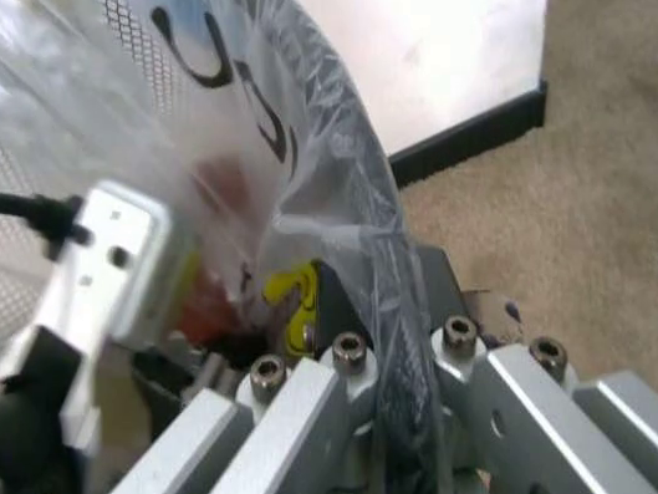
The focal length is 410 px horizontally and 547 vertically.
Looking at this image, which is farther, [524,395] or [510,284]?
[510,284]

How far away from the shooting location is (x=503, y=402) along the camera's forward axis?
0.076 metres

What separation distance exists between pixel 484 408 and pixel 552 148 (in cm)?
58.7

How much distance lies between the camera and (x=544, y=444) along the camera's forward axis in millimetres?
66

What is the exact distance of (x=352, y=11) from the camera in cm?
44.6

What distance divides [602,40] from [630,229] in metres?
0.305

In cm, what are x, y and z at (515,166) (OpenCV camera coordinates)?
(26.9, -8.8, 57.8)

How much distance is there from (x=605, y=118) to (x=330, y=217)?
62.5cm

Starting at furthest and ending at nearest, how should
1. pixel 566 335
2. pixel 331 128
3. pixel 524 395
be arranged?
pixel 566 335
pixel 331 128
pixel 524 395

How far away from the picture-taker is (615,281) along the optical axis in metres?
0.460

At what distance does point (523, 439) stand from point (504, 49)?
0.532m

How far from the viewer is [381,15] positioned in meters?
0.455

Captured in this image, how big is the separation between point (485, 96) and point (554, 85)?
6.50 inches

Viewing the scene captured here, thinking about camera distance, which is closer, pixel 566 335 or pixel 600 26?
pixel 566 335

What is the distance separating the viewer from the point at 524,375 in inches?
2.96

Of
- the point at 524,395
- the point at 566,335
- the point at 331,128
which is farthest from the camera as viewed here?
the point at 566,335

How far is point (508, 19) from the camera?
1.622ft

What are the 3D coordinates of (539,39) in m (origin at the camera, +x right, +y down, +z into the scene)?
(0.277, -0.205, 0.523)

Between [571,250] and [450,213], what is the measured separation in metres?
0.152

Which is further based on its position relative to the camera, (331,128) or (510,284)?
(510,284)

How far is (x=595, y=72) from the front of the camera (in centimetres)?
62.4

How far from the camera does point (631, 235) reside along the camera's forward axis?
0.482 metres

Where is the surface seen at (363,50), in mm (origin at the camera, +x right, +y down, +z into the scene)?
(42, -175, 474)
